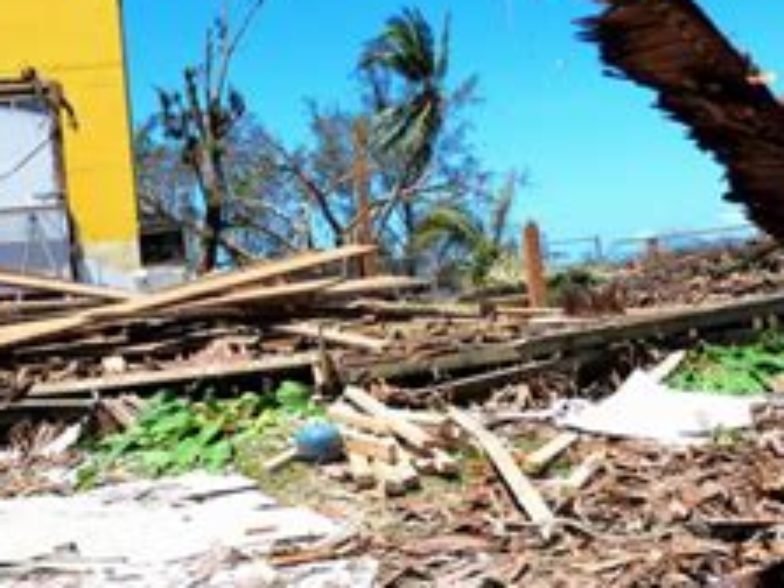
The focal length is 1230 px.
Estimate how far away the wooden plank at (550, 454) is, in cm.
697.3
